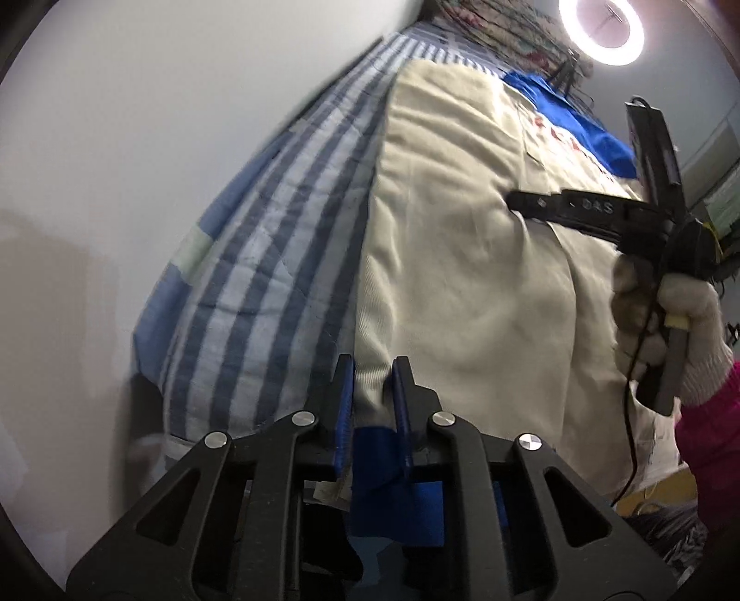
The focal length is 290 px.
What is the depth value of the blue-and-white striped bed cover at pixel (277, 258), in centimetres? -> 15.3
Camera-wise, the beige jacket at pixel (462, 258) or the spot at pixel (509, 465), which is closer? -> spot at pixel (509, 465)
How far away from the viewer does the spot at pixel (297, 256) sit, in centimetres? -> 15.8
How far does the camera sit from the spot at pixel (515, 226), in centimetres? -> 19.3
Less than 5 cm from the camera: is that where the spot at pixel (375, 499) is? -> No.
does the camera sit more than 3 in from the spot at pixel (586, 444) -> Yes.
